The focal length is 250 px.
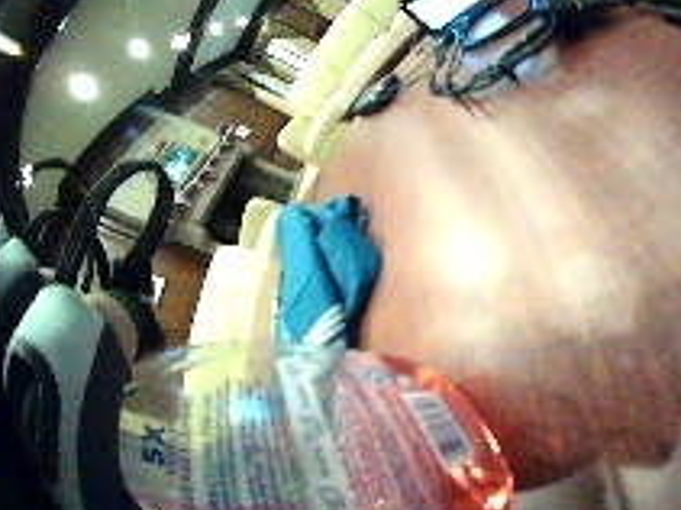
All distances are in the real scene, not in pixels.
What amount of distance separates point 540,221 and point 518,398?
9.3 cm

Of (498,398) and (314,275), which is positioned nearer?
(498,398)

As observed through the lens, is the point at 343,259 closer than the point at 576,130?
No

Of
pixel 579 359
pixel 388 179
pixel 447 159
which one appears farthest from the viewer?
pixel 388 179

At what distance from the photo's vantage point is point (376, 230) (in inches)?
9.74

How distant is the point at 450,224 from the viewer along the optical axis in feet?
0.538

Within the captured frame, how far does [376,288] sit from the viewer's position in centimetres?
21.2

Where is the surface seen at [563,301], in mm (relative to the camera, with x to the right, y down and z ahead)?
(99, 22, 80)

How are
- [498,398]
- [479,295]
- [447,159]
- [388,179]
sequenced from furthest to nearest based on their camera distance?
[388,179]
[447,159]
[479,295]
[498,398]

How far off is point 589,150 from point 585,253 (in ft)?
0.217

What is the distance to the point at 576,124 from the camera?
3.65 inches

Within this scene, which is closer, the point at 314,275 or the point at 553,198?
the point at 553,198

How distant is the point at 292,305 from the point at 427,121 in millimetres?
243

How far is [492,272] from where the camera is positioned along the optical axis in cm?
12.1

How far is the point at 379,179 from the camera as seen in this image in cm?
28.5

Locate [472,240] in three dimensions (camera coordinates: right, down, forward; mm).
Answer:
(84, -9, 142)

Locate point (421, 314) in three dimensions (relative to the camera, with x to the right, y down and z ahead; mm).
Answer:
(53, 41, 156)

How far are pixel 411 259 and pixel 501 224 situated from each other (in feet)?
0.248

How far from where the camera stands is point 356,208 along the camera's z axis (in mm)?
277

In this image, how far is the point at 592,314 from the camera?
0.067 metres

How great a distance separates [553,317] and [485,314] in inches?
1.47

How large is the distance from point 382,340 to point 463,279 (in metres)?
0.079

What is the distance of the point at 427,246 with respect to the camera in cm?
17.5
